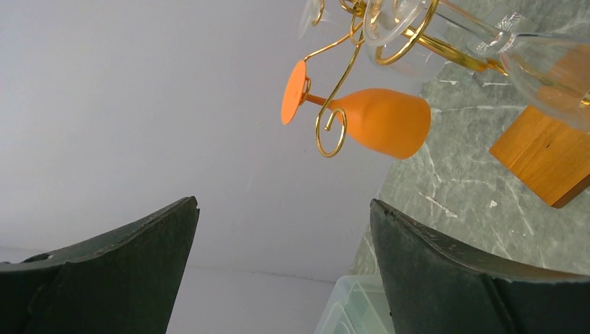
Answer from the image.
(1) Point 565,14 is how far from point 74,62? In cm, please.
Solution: ~75.8 centimetres
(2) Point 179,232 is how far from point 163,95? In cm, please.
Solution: ~50.0 centimetres
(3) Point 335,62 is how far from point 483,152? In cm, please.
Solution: ~31.7 centimetres
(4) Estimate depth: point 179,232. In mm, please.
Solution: ~126 millimetres
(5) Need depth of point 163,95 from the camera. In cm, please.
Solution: ~55.6 centimetres
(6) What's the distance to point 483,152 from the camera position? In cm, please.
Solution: ~48.2 centimetres
